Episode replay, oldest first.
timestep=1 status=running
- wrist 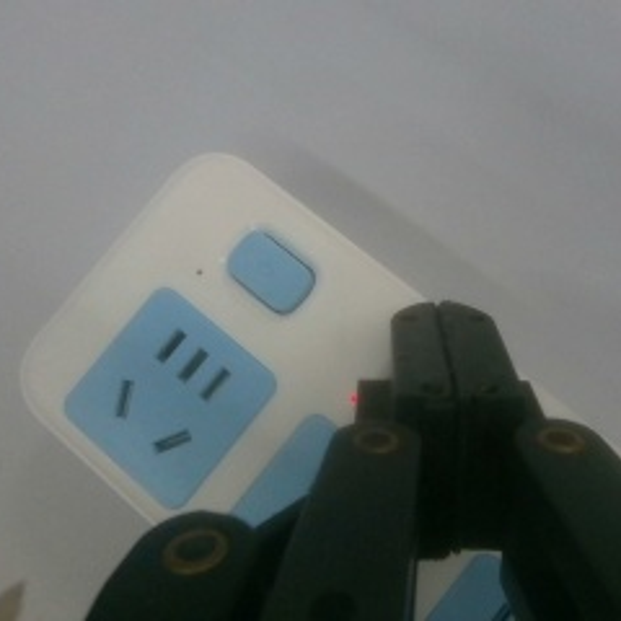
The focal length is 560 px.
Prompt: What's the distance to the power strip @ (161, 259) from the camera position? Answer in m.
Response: The power strip @ (161, 259) lies at roughly 0.120 m from the camera.

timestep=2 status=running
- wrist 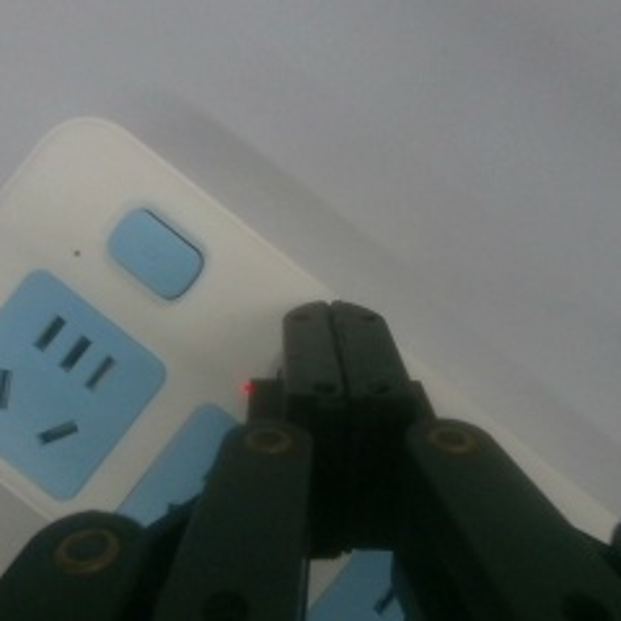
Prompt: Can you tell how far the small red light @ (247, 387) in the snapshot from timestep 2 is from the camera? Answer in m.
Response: Along the camera's viewing axis, the small red light @ (247, 387) in the snapshot from timestep 2 is 0.107 m out.

